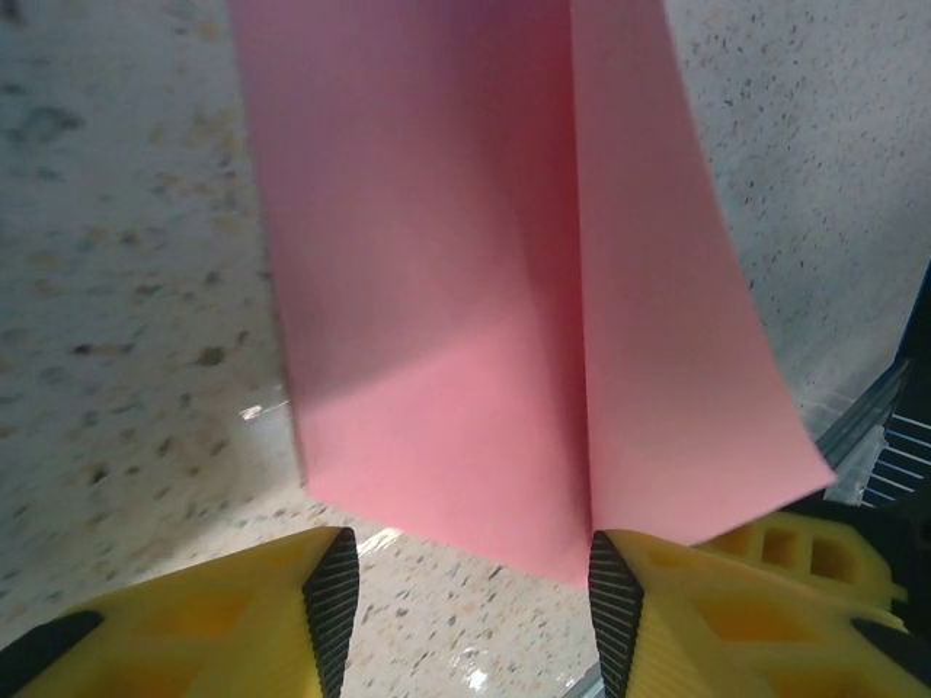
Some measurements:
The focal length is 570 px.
Q: The pink sheet seen at (412, 122) sits on which side of the fingers, left or right?
[1] right
[2] left
A: 2
Q: what's the forward distance to the pink sheet seen at (412, 122) from the fingertips along the tool axis
[1] 3.8 centimeters
[2] 2.4 centimeters
[3] 1.5 centimeters
A: 1
Q: camera view, up or down, to get the fingers pointed at the pink sheet seen at (412, 122)
[1] down
[2] up
A: 2
